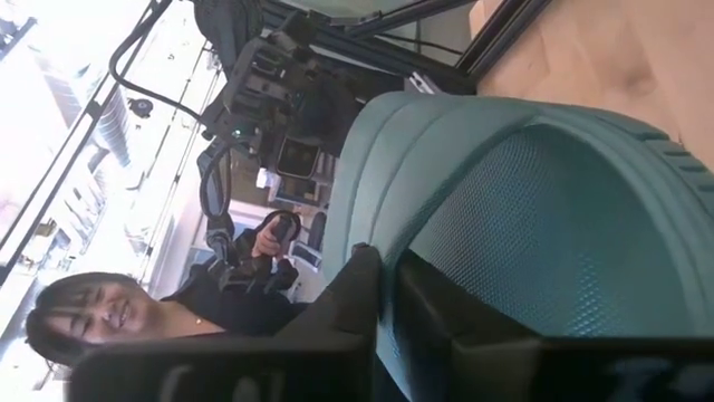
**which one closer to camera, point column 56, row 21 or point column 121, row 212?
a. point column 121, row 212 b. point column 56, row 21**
b

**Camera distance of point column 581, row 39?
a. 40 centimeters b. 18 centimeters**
a

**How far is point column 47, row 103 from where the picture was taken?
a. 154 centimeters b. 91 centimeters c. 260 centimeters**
c

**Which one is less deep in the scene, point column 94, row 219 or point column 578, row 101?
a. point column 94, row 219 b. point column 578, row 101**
b

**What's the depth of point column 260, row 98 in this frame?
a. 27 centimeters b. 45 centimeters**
a

